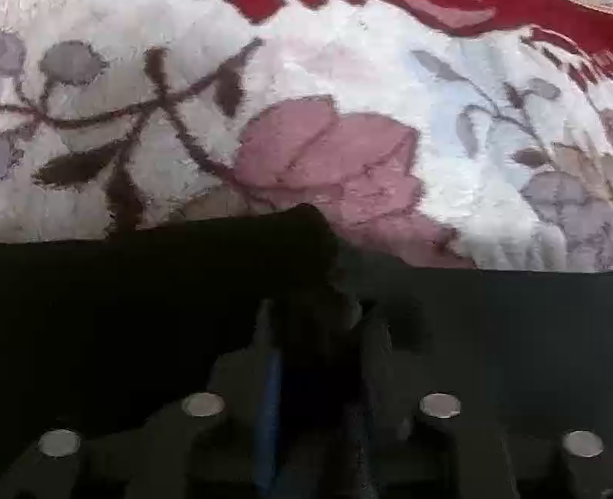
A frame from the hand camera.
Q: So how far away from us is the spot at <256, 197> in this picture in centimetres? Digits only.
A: 17.5
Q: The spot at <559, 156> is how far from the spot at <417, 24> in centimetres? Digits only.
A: 12.1
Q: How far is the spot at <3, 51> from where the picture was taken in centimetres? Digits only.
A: 14.4
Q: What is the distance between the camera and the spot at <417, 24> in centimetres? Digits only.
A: 25.7
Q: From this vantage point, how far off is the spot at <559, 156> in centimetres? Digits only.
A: 25.8
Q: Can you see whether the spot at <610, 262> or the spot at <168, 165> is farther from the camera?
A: spot at <610, 262>
